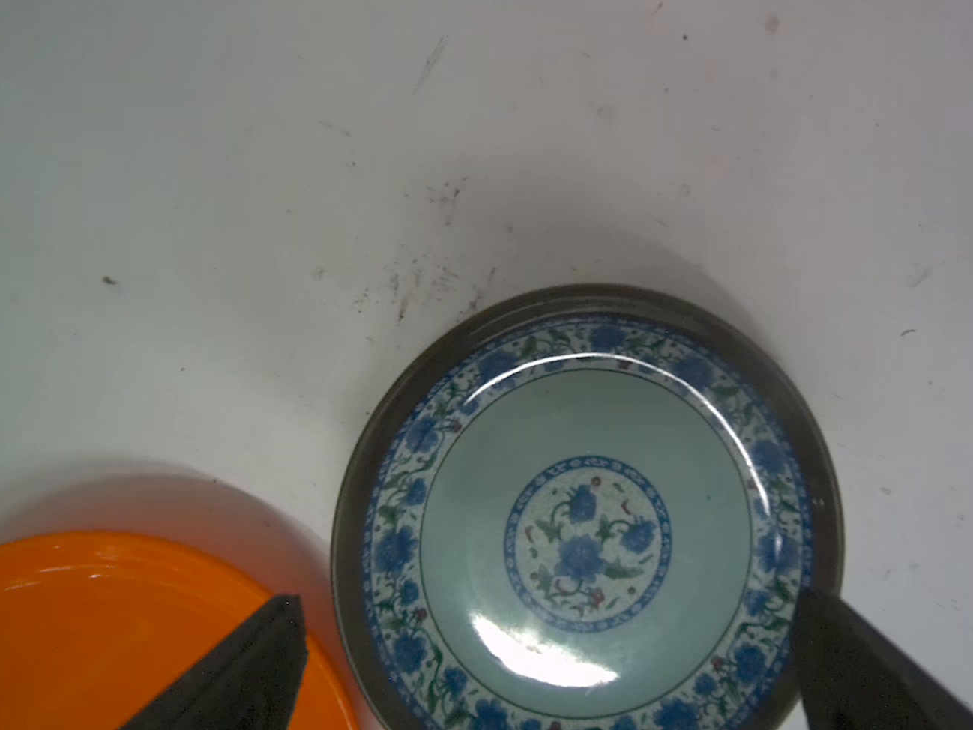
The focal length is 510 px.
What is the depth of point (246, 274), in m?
0.153
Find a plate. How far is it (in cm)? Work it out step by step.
Pixel: (588, 517)
Edges: (333, 538), (840, 538)
Apparent size = 840 - 333 = 507 px
Real size: about 15.0 cm
Depth = focal length * real size / apparent size = 510 * 15.0 / 507 = 15.1 cm
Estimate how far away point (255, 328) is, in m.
0.154
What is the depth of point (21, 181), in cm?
14.9
